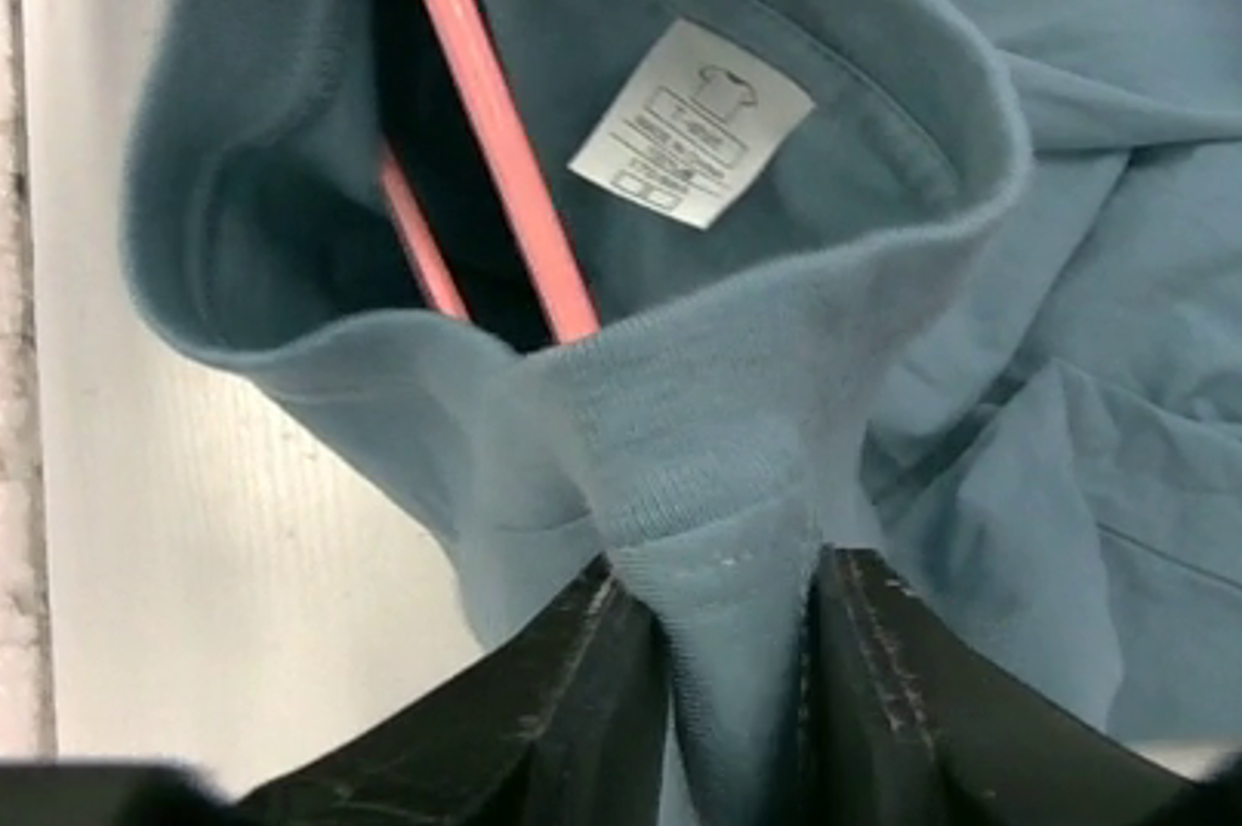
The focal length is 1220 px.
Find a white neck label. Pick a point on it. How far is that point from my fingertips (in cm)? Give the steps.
Where the fingertips would meet: at (738, 572), depth ~ 14.9 cm
White neck label: at (688, 121), depth ~ 18.2 cm
Forward = object depth - fingertip depth = 18.2 - 14.9 = 3.3 cm
Right of the fingertips ~ -0.7 cm
Down from the fingertips ~ -6.3 cm
Straight-line distance = sqrt(forward**2 + right**2 + down**2) = sqrt(3.3**2 + (-0.7)**2 + (-6.3)**2) = 7.1 cm
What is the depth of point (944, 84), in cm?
15.8
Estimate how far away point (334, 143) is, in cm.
19.5
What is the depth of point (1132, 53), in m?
0.403
